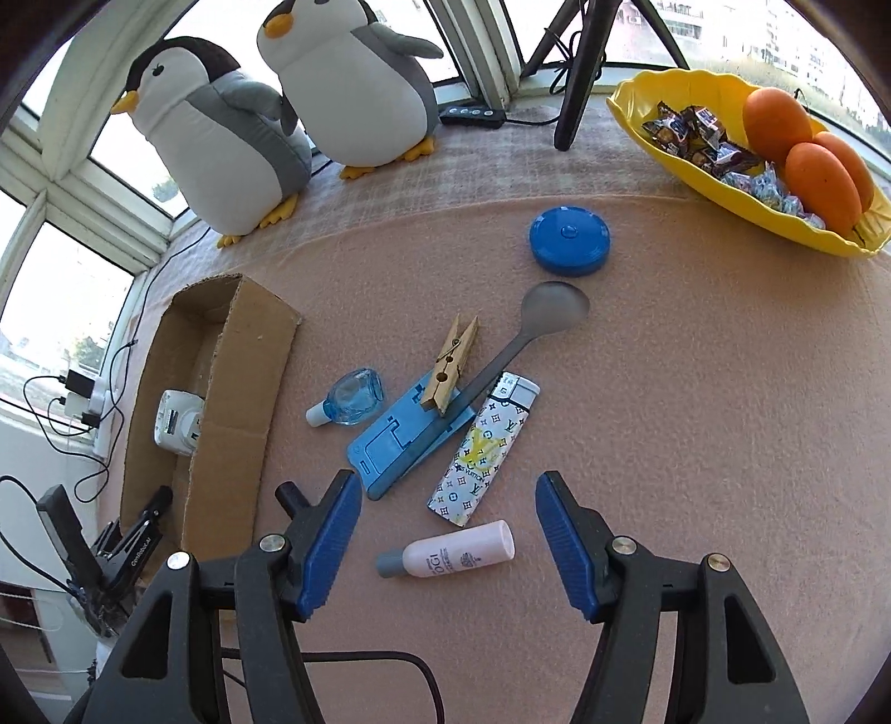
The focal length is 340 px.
With respect to the clothespin, the cardboard box at 221,345 is positioned to the left in the frame.
To place the cardboard box at 221,345 at the blue disc, the robot would have to move it horizontally to the right in the image.
The vertical direction in the picture that takes the blue disc to the clothespin is down.
For the cardboard box at 221,345 to get to the lighter, it must be dragged across the image to the right.
The blue disc is the target; the vertical direction the lighter needs to travel in the image is up.
